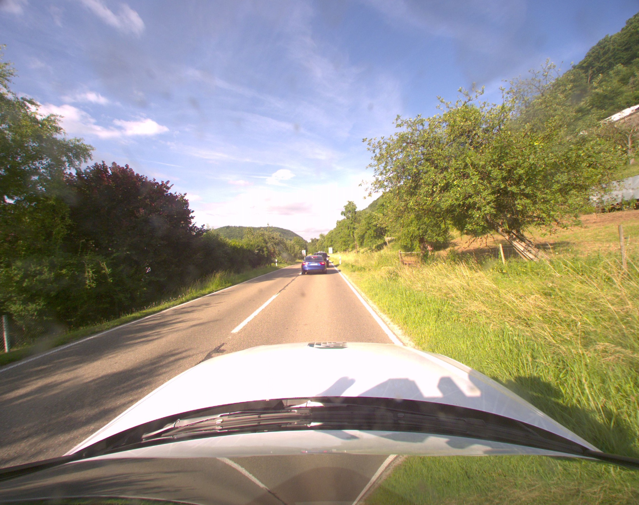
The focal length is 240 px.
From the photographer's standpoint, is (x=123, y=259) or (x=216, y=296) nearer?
(x=216, y=296)

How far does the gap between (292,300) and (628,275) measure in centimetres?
762

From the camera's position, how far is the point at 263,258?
104 ft

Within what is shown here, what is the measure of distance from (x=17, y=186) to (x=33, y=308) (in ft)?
14.1

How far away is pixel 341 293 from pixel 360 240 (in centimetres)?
2986

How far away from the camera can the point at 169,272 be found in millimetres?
13215

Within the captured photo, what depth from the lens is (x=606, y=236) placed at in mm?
12564

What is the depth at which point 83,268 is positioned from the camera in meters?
9.00

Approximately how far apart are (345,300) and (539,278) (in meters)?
4.72

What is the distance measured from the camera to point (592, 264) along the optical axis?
17.3ft

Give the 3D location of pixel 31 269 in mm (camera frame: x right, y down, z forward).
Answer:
(-9549, 581, 7806)

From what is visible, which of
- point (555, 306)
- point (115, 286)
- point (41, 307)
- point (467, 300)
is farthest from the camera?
point (115, 286)

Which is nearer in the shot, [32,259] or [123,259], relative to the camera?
[32,259]

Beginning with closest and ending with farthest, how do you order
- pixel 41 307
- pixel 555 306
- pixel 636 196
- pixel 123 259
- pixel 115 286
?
1. pixel 555 306
2. pixel 41 307
3. pixel 115 286
4. pixel 123 259
5. pixel 636 196

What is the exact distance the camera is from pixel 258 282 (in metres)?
13.2

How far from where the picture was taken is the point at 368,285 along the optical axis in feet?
31.5

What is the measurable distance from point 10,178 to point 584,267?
1759cm

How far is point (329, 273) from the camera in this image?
17.9 m

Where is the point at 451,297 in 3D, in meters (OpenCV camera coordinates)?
(3.23, 1.16, 6.08)

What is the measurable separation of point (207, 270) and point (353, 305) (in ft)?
55.0

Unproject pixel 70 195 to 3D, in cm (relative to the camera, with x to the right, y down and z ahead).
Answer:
(-961, -206, 906)

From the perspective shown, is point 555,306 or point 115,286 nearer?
point 555,306

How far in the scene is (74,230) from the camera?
10435mm
